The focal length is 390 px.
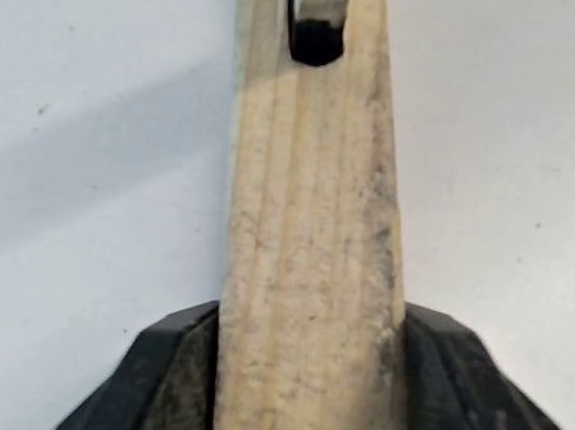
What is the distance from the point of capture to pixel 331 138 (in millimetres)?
98

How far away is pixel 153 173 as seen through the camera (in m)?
0.106

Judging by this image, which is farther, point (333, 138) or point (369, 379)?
point (333, 138)

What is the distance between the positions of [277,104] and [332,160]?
2.0 centimetres

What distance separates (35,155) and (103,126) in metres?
0.019

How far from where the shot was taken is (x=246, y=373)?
7.7cm

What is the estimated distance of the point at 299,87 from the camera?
0.103 metres

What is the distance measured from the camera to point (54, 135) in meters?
0.113

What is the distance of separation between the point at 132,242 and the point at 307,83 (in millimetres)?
60

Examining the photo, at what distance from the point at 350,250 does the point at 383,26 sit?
0.064m

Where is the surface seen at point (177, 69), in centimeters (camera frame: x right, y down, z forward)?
(-3.1, -4.0, 11.7)

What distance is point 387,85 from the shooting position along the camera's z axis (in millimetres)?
106

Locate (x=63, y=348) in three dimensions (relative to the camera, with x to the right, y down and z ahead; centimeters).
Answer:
(-5.3, 3.1, 8.9)

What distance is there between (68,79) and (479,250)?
0.123 m

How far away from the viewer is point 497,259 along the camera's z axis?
10.0 cm

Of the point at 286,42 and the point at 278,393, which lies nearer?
the point at 278,393

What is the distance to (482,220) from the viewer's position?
4.10 inches

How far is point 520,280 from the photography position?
0.099 meters

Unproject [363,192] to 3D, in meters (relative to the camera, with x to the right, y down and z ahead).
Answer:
(0.018, -0.005, 0.093)

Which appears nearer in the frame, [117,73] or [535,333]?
[535,333]

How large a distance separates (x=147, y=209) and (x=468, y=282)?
84mm
